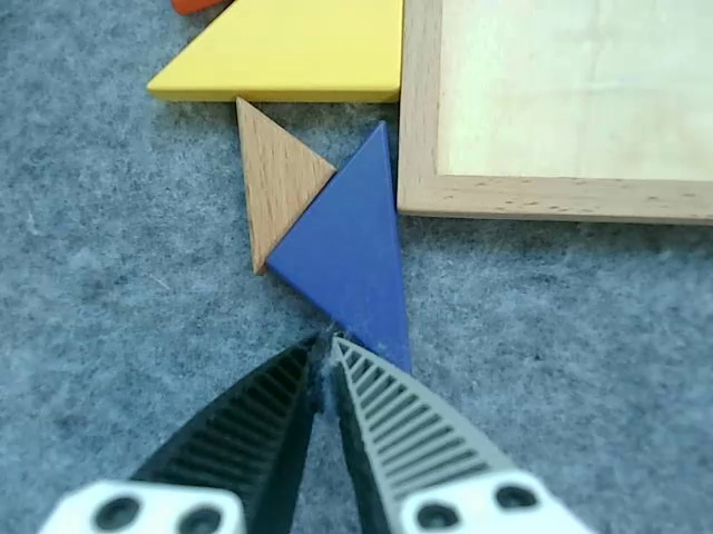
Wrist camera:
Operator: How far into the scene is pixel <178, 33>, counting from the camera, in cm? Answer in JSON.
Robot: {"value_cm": 14}
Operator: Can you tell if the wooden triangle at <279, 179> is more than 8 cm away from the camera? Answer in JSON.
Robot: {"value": true}
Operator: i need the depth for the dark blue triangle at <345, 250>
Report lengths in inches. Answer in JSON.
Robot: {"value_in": 5}
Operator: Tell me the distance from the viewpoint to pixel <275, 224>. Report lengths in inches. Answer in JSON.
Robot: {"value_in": 5}
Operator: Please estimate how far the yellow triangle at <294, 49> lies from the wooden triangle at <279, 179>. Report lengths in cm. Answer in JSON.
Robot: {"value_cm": 3}
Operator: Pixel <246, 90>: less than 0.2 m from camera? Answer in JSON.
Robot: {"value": true}
